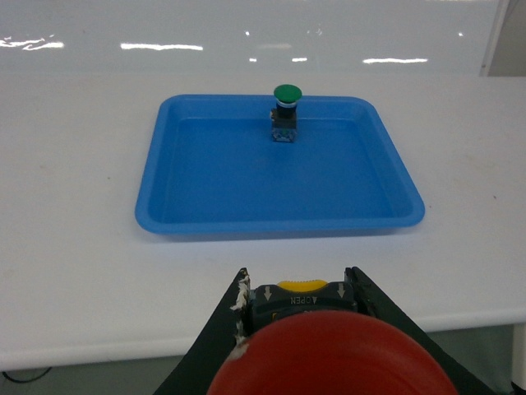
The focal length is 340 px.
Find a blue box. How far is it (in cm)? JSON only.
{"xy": [205, 220], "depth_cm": 38.3}
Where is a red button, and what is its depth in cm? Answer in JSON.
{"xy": [329, 357], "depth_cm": 6.3}
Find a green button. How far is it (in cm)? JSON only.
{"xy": [286, 111], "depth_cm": 45.3}
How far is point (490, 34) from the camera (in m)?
0.663
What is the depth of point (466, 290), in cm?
35.2
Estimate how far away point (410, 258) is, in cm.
37.3
